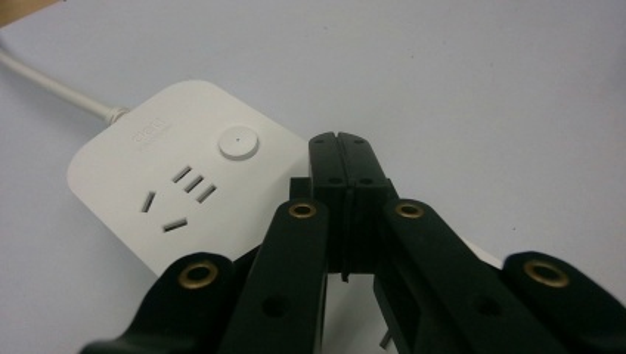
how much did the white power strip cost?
i can't tell the price of the power strip from a photo.
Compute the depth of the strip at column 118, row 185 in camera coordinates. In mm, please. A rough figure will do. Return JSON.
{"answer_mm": 111}
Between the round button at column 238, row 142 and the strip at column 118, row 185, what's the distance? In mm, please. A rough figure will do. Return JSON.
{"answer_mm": 44}
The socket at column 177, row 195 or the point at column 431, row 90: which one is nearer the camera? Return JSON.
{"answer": "socket at column 177, row 195"}
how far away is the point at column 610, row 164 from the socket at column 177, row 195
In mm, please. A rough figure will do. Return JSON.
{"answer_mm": 197}
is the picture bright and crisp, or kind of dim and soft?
it's kind of dim and a bit soft, with muted lighting.
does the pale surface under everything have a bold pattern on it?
no, it looks plain, with no bold pattern.
